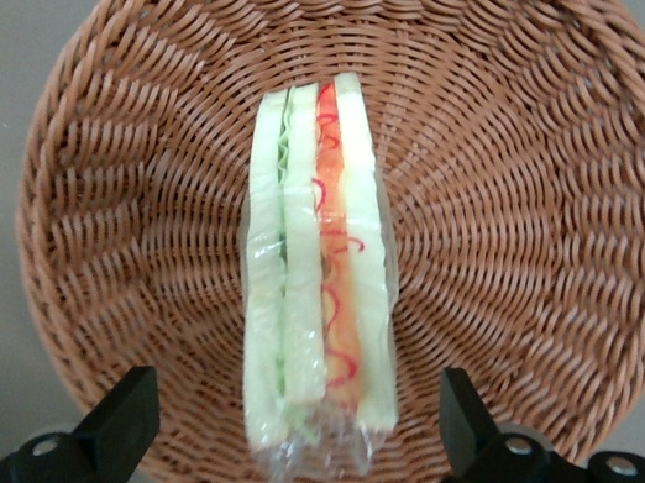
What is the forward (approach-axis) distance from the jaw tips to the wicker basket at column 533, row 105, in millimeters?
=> ~91 millimeters
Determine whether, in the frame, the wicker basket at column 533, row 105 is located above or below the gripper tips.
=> above
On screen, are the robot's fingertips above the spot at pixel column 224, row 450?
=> yes
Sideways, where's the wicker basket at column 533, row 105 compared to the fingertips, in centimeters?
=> 11.0 centimeters to the right
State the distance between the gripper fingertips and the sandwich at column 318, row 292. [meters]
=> ~0.033 meters
